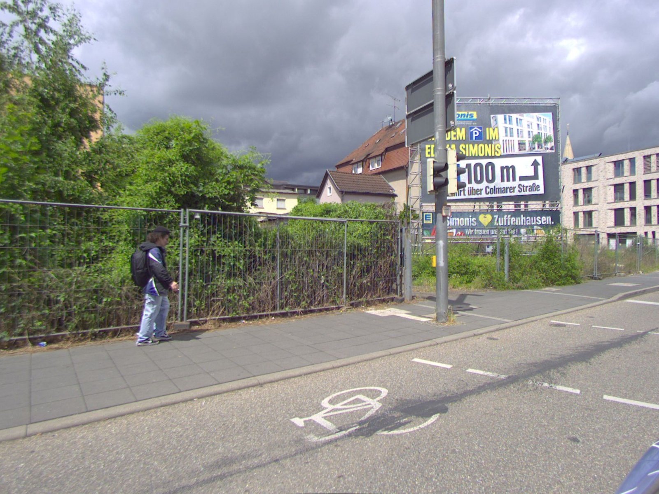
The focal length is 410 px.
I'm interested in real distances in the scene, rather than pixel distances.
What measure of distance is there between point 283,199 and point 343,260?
45.8m

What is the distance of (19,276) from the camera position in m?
5.97

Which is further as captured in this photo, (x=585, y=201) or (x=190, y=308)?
(x=585, y=201)

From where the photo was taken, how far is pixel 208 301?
7.31m

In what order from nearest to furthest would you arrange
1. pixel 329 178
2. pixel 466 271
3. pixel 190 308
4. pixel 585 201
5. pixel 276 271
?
pixel 190 308
pixel 276 271
pixel 466 271
pixel 329 178
pixel 585 201

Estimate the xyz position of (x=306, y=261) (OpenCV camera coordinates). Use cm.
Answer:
(-48, 30, 856)

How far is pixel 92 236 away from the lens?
8.23m

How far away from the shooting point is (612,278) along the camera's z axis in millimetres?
16061

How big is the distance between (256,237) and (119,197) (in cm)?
267

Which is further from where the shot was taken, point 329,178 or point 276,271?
point 329,178

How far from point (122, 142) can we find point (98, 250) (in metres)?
2.86

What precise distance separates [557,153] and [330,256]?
13342 mm

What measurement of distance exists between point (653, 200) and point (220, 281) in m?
64.7

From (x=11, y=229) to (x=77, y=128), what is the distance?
2895 millimetres

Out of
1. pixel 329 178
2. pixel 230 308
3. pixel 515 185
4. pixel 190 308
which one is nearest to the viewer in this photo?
pixel 190 308

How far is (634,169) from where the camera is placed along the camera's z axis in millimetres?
55619

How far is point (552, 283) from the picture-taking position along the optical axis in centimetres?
1404

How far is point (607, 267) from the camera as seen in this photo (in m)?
18.4

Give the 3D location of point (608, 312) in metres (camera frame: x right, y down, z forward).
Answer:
(6.17, 1.40, 8.92)

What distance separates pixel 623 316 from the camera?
334 inches

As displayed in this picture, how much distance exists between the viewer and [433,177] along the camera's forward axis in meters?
7.33

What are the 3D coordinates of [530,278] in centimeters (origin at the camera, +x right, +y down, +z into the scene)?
(667, 102, 1346)

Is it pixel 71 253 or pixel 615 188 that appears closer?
pixel 71 253
